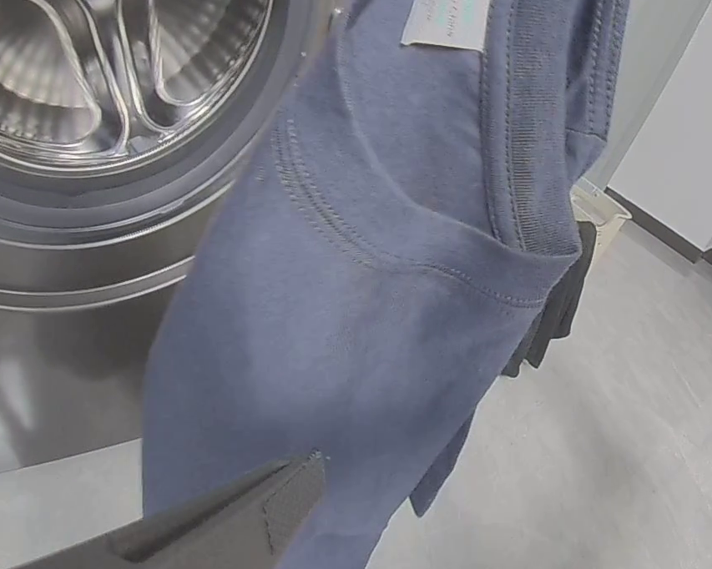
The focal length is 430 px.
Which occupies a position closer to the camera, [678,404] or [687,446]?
[687,446]

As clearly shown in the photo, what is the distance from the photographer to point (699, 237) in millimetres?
1823

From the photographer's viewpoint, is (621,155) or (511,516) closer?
(511,516)

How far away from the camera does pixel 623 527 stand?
0.57 meters

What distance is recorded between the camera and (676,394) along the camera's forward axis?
2.947ft

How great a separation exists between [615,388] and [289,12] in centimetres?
96.8

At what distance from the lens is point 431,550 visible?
519 mm

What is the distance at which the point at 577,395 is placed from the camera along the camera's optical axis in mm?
820

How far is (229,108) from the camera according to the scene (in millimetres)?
395

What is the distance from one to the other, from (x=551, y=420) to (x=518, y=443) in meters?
0.11

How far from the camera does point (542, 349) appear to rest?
2.638 feet

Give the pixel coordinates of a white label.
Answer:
(448,0)

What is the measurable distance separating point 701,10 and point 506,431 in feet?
7.56

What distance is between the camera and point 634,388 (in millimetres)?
880

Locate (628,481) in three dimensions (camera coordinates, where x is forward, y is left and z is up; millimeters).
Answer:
(651, -463, -382)

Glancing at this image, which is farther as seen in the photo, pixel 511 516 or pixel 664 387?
pixel 664 387

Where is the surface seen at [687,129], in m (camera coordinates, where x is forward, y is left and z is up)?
(1.717, -1.688, 0.816)

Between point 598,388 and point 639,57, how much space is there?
5.166ft
